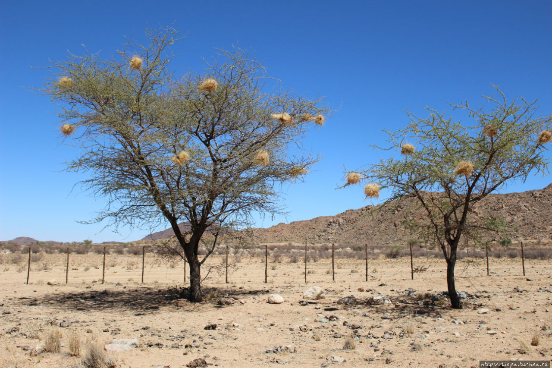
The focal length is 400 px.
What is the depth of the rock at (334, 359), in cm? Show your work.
Opposite edges: (326, 358), (345, 360)
Real size ≈ 37.3 cm
Size in the image = √((345 − 326)² + (360 − 358)²) = 19 px
Distance = focal length × real size / size in the image = 400 × 37.3 / 19 = 785.3 cm
